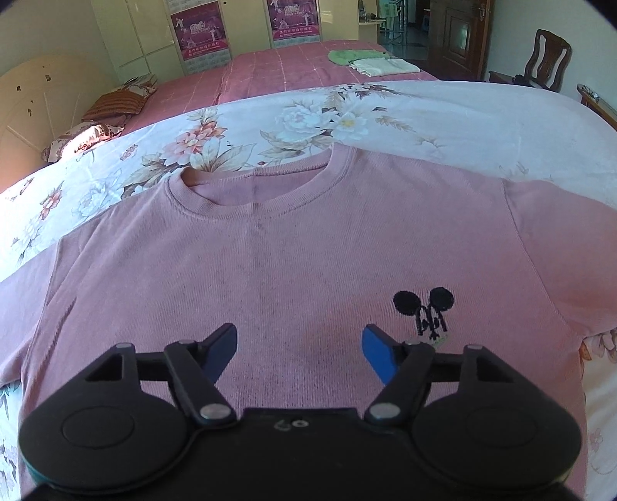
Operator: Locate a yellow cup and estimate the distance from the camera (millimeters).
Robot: can't see any yellow cup
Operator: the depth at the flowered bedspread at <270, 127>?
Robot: around 346 millimeters
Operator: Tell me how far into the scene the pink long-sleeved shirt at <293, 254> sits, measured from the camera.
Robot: around 225 millimeters
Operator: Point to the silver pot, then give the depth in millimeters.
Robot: silver pot not visible
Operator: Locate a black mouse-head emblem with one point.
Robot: <424, 308>
